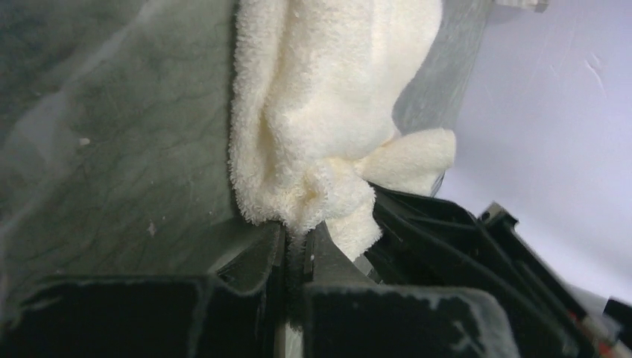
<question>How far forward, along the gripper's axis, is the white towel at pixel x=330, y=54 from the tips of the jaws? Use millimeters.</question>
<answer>About 31 mm.</answer>
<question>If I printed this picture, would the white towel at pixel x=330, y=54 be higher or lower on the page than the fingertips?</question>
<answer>Higher.</answer>
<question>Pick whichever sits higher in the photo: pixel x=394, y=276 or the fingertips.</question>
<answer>The fingertips.</answer>
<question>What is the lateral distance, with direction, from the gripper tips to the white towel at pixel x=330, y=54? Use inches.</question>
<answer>0.5 in to the right.</answer>
